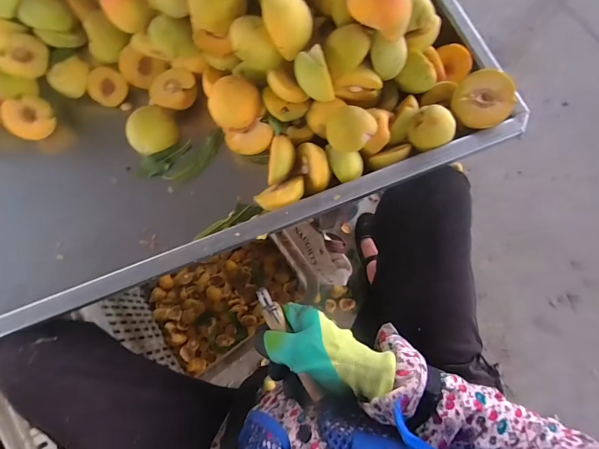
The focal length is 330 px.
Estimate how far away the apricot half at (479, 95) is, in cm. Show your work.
Edge pixels: (450, 99), (516, 99)
True span ≈ 8.2 cm
Apparent span = 516 - 450 = 66 px
Depth = focal length · true span / apparent span = 330 · 8.2 / 66 = 41.0 cm
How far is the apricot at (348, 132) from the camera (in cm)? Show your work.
Edge pixels: (325, 129), (377, 129)
True span ≈ 6.3 cm
Apparent span = 377 - 325 = 52 px
Depth = focal length · true span / apparent span = 330 · 6.3 / 52 = 40.0 cm
